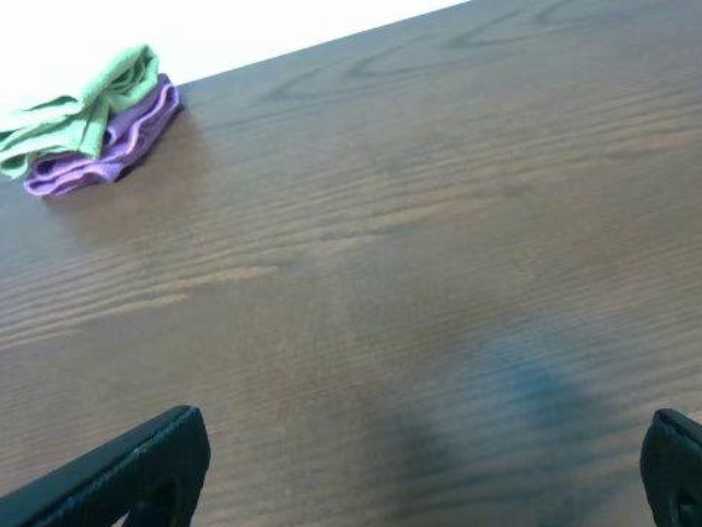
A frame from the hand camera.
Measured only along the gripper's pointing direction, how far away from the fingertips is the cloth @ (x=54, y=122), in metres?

approximately 0.315 metres

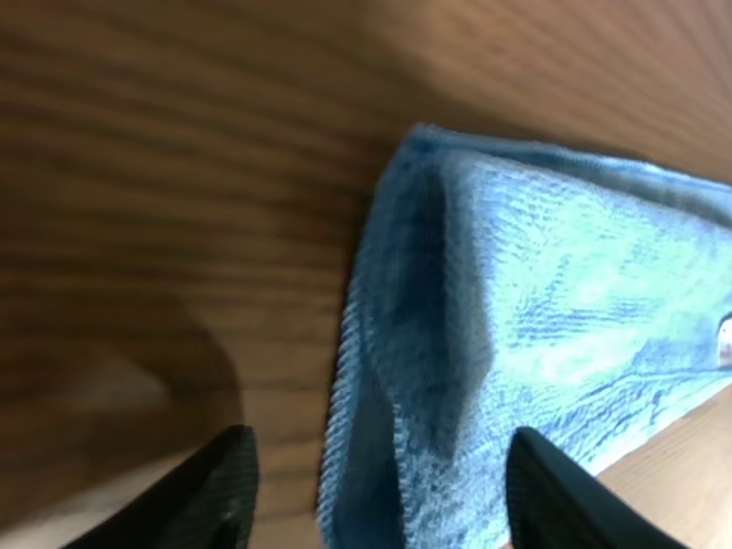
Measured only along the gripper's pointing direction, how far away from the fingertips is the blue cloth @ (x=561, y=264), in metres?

approximately 0.052 metres

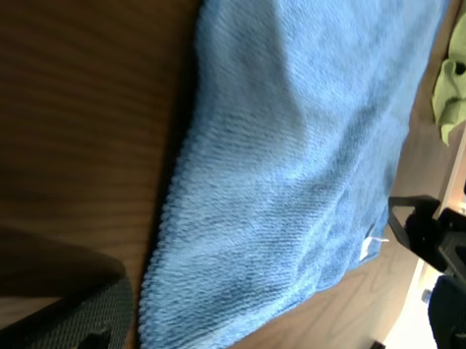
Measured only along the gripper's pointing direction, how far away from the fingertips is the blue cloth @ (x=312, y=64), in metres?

approximately 0.086 metres

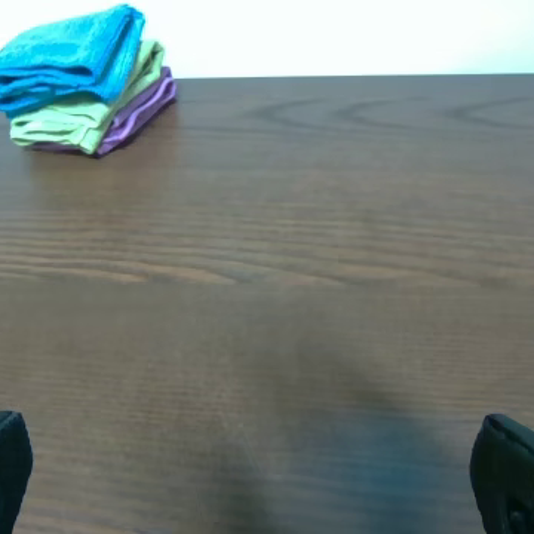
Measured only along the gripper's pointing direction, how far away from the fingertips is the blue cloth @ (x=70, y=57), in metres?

approximately 0.377 metres

